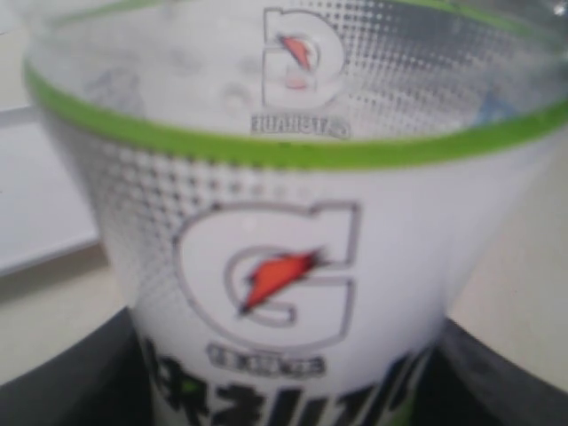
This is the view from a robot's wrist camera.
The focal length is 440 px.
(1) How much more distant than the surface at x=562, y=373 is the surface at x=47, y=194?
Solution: Approx. 3.4 inches.
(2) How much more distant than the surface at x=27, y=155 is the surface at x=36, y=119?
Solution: Approx. 1.8 inches.
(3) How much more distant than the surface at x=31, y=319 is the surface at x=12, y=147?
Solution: Approx. 4.7 inches.
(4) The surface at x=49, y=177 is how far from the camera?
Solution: Approx. 10.9 inches.
